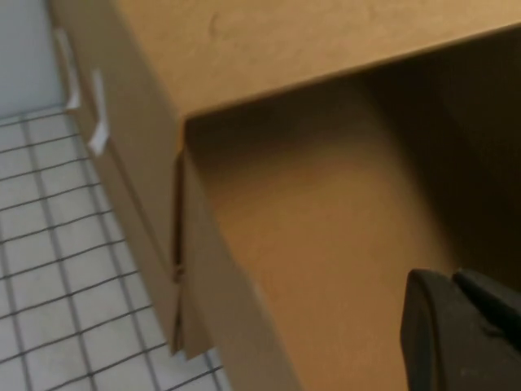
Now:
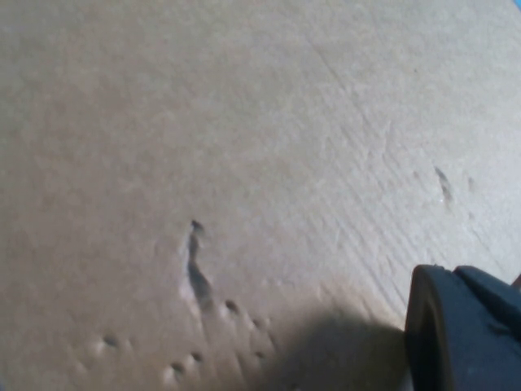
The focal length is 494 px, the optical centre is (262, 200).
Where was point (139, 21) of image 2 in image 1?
out of view
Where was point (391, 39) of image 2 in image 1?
out of view
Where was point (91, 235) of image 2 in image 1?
[186, 32]
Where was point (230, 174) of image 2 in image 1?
[254, 18]
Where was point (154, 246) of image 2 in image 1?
[212, 37]
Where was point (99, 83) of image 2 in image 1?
out of view
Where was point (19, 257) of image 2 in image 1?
[158, 36]
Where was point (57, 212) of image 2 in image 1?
[174, 25]
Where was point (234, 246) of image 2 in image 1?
[251, 41]
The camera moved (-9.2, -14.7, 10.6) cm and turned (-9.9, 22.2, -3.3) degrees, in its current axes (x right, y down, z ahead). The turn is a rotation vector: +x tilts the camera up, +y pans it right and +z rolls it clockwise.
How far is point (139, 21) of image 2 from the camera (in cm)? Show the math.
Same point in image 1: out of view, so can't triangulate
Depth ≈ 14.6 cm
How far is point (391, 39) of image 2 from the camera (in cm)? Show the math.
Same point in image 1: out of view, so can't triangulate
Depth ≈ 20.7 cm
